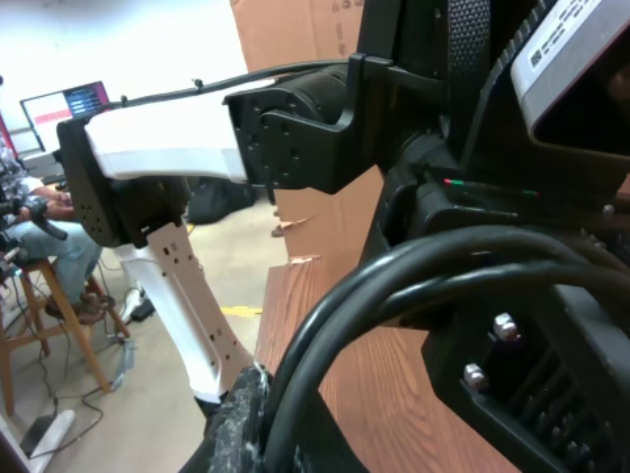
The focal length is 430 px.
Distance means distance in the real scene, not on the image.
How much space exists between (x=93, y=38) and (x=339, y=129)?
3.44m

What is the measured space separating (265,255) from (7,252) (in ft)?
4.68

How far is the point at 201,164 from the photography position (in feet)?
0.92

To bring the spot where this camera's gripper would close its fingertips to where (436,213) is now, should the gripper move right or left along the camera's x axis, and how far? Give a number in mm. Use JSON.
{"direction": "right", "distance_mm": 38}

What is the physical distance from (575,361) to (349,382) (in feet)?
1.99

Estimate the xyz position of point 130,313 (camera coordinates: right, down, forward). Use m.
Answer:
(-0.959, 0.399, 2.149)

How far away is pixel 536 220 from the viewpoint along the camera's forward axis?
0.385 ft

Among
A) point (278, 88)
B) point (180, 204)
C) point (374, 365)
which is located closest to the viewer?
point (278, 88)

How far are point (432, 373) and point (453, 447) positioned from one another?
48.3 centimetres

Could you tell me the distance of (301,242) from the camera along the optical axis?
1018mm

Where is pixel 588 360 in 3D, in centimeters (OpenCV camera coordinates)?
(5.9, 2.7, 9.6)

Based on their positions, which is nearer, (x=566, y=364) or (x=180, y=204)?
(x=566, y=364)

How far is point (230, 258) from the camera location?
263.1cm

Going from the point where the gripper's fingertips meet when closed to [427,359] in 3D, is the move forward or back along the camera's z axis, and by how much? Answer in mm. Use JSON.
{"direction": "forward", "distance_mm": 56}

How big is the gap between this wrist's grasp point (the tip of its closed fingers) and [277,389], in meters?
0.03

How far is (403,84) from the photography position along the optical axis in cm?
18.4

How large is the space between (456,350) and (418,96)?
0.367ft

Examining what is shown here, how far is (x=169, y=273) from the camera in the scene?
40.9 cm

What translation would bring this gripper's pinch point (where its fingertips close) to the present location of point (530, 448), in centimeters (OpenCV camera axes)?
(6.2, 2.0, 1.8)

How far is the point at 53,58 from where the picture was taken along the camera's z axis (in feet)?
9.66

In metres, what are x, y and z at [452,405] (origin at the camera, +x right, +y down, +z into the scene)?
(0.043, 0.053, 0.136)

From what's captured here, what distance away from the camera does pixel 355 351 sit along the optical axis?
2.392 feet

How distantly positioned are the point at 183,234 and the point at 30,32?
3.41 m

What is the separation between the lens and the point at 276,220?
3.06m

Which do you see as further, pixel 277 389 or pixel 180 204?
pixel 180 204

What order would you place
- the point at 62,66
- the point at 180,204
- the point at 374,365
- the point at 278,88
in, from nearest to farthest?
the point at 278,88
the point at 180,204
the point at 374,365
the point at 62,66

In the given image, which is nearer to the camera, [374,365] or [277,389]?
[277,389]
